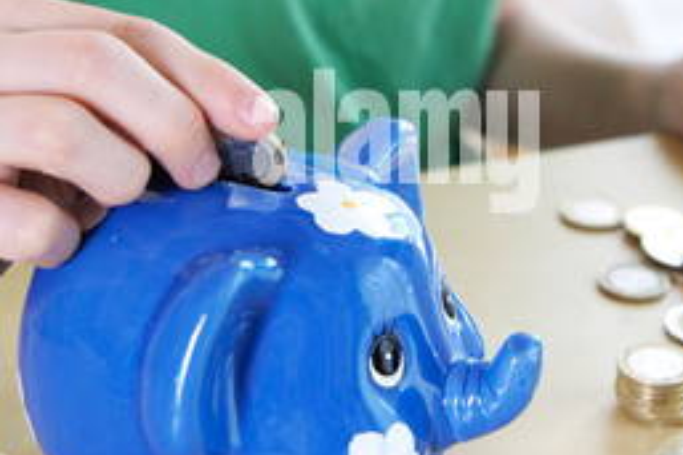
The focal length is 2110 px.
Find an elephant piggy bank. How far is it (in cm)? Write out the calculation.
Location: (259, 365)
Edge pixels: (41, 445), (450, 291)
Span in pixels = sqrt((450 - 41)^2 + (445 - 291)^2) = 437 px
Actual span ≈ 11.0 cm
Depth = focal length * actual span / span in pixels = 2110 * 11.0 / 437 = 53.1 cm
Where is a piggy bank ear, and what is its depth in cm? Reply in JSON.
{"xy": [203, 357], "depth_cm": 50.2}
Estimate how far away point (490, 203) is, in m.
0.785
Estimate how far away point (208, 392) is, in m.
0.506
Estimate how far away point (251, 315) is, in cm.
51.9
